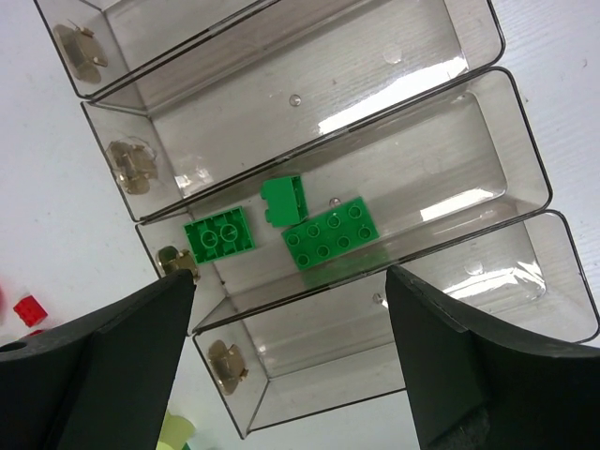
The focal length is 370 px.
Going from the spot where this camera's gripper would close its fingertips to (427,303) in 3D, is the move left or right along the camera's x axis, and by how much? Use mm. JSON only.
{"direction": "right", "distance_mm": 40}

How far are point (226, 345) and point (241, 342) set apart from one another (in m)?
0.02

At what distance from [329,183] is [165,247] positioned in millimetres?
122

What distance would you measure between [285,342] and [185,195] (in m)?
0.14

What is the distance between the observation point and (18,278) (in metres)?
0.33

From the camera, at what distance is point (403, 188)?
0.26 metres

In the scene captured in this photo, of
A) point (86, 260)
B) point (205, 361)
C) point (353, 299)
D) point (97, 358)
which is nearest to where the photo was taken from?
point (97, 358)

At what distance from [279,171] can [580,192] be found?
0.20 m

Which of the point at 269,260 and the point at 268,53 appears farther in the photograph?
the point at 269,260

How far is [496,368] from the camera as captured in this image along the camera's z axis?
6.5cm

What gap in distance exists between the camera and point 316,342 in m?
0.29

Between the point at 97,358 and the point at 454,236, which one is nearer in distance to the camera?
the point at 97,358

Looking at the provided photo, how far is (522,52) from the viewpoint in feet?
0.76

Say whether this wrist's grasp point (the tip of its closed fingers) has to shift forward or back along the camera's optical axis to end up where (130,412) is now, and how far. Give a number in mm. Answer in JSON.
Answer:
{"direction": "back", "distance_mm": 54}

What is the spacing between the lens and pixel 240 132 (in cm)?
27.1

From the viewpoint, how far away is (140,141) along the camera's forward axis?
25.9cm

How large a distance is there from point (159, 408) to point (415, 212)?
0.20 metres

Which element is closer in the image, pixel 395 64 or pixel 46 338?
pixel 46 338

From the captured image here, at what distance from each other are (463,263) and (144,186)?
0.23 m

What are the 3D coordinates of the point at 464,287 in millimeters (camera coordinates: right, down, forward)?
(117, 43, 264)

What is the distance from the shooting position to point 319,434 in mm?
308

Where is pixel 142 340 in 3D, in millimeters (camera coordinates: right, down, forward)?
(-44, 31, 101)

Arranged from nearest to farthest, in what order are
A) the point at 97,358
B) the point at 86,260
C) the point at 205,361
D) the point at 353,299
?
the point at 97,358 → the point at 205,361 → the point at 353,299 → the point at 86,260

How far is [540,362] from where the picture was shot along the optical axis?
5.3 cm

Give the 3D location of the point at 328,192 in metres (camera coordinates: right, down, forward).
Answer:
(0.019, -0.025, 0.268)

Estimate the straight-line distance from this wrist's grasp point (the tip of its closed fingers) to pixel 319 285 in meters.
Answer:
0.09

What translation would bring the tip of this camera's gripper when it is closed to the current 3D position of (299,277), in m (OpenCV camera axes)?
(0.003, 0.018, 0.130)
